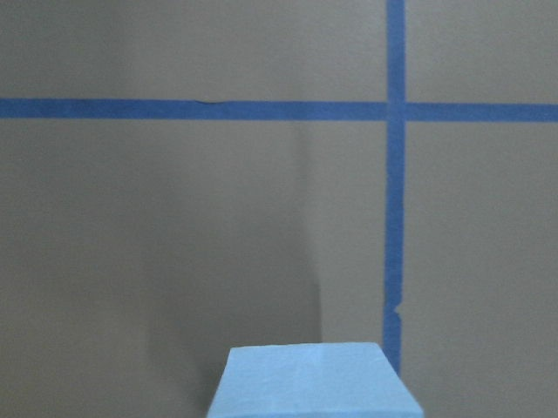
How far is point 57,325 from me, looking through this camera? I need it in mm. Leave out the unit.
199
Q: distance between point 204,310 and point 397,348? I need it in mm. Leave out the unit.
100
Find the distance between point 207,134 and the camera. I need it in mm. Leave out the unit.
203
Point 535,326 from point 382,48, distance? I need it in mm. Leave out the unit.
166
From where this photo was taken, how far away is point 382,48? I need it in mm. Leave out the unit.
207
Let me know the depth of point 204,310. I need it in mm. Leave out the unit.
203
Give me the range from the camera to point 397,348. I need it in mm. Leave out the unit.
208
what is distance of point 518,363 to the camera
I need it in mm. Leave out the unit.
211
